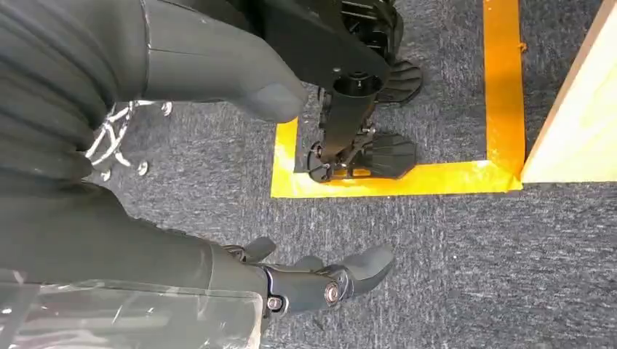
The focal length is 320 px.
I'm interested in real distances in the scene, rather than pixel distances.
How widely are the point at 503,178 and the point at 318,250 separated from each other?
0.397 meters

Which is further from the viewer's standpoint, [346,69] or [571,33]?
[571,33]

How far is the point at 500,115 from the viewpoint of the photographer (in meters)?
0.600

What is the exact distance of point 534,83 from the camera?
586 millimetres

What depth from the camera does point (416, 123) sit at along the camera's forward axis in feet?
2.200

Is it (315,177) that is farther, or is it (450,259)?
(315,177)

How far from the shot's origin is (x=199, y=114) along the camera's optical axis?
3.228ft

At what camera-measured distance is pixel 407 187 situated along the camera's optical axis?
2.134 feet

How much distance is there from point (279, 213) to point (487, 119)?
0.497 meters

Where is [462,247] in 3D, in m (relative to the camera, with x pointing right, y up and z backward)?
(0.283, -0.131, -0.579)

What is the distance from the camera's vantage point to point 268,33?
0.790 ft

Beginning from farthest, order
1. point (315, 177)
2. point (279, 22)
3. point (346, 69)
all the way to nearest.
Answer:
point (315, 177)
point (346, 69)
point (279, 22)

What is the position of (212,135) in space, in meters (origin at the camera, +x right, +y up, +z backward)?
(-0.291, 0.124, -0.942)

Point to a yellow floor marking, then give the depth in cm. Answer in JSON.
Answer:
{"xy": [502, 87], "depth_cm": 60.8}

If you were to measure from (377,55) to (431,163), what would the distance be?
1.373 ft

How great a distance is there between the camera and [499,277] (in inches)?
21.35

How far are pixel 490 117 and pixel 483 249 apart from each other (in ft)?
0.827

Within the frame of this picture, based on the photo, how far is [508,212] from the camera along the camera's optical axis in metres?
0.558
